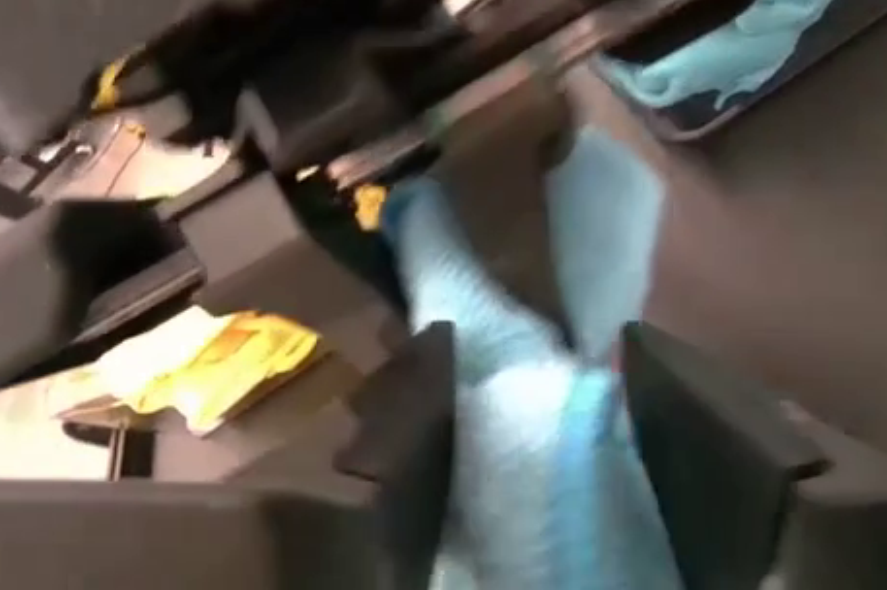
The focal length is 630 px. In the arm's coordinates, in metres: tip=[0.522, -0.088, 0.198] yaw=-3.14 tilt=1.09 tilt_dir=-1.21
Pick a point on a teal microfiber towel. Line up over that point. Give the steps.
Teal microfiber towel: at (734, 57)
Where the gripper would land: (550, 356)
Error right in the picture ≈ 0.036 m
Error up in the picture ≈ 0.205 m
Picture right, in the arm's axes = (cos(yaw), sin(yaw)) = (cos(-3.14), sin(-3.14)) = (-1.000, -0.002)
Picture up, in the arm's axes = (-sin(yaw), cos(yaw)) = (0.002, -1.000)
Move = error right · picture right + error up · picture up = 0.036 · (-1.000, -0.002) + 0.205 · (0.002, -1.000) = (-0.036, -0.205) m
New position = tip + move = (0.522, -0.088) + (-0.036, -0.205) = (0.486, -0.293) m
Distance to move = √((-0.036)² + (-0.205)²) = 0.208 m
Lined up before moving (within 0.02 m)? 0.208 ≥ 0.02, so no
